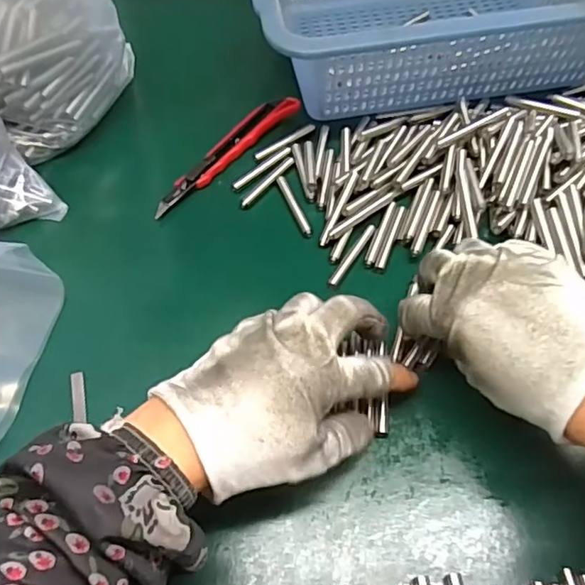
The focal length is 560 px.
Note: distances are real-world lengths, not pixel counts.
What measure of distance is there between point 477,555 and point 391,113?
0.334m

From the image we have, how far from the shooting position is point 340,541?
28.9cm

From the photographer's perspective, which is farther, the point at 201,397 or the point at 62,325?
the point at 62,325

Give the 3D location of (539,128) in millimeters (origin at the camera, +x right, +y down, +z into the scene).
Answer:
(185, -123, 415)

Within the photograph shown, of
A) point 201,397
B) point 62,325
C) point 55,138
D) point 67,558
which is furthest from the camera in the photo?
point 55,138

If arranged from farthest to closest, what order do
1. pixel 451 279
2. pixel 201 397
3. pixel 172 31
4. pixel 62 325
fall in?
pixel 172 31 > pixel 62 325 > pixel 451 279 > pixel 201 397

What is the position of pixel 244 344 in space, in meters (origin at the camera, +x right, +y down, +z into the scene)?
(-0.025, 0.027, 0.295)

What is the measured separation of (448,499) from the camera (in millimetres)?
297

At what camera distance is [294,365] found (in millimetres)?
269

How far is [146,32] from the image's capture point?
2.606ft

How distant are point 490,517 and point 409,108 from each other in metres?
0.319

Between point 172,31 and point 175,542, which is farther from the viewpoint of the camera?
point 172,31

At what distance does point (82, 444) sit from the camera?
22.9 cm

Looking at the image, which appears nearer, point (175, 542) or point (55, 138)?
point (175, 542)

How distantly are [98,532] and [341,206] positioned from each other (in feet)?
0.860

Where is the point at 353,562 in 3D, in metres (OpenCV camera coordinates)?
(0.031, 0.136, 0.283)

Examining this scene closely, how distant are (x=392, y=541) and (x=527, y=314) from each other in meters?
0.134

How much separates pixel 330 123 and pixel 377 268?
0.148 m

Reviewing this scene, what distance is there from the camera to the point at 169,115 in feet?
2.745

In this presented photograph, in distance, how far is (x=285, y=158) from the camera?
44.1 centimetres

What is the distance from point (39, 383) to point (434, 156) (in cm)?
31.4

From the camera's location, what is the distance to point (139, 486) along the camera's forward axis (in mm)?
222

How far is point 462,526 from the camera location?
0.290 metres
